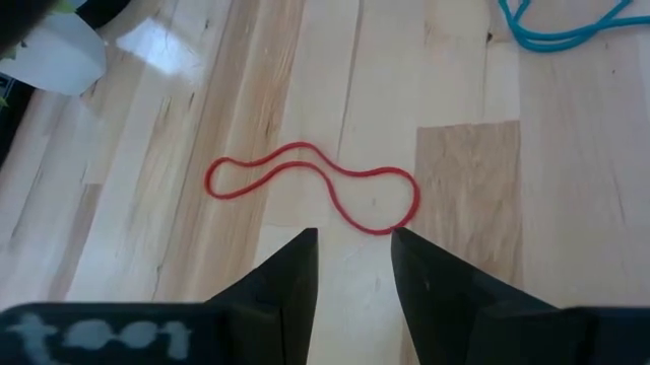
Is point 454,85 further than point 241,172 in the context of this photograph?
No

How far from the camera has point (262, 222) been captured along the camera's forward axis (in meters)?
0.196

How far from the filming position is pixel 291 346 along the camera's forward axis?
0.208 ft

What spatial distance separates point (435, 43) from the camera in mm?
182

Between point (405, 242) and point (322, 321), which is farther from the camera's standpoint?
point (322, 321)

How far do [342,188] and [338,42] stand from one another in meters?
0.101

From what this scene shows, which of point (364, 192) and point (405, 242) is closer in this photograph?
point (405, 242)

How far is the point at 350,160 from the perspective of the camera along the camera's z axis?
18.3 centimetres

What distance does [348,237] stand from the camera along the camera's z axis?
169 millimetres

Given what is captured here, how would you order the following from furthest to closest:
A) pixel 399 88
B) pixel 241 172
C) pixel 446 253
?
pixel 241 172 > pixel 399 88 > pixel 446 253

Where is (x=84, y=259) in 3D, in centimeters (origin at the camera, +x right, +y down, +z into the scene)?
(-19.6, 5.9, 26.3)

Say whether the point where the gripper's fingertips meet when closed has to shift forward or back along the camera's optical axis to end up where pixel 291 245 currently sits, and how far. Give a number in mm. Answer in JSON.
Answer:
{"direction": "back", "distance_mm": 19}

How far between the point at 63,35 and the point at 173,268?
0.259 metres

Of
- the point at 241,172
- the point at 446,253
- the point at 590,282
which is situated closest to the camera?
the point at 446,253

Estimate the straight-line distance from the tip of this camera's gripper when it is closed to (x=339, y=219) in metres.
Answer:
0.065

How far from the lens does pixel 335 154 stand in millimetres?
188

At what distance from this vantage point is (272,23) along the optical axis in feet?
0.820

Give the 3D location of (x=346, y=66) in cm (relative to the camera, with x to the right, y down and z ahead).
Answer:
(1.2, -7.5, 20.5)

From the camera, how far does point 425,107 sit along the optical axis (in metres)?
0.173

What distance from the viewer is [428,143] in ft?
0.544

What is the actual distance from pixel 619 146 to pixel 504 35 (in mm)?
75

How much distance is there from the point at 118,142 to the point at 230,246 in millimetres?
176

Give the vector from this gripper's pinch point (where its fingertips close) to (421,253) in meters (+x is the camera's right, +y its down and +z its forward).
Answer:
(0.014, -0.002, -0.025)

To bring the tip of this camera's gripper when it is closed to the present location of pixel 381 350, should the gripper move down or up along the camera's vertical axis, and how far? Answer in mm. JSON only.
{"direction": "down", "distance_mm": 54}

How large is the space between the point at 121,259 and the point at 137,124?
119 mm

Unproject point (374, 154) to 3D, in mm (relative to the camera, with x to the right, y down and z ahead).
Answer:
(25, -17, 177)

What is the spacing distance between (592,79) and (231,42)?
9.46 inches
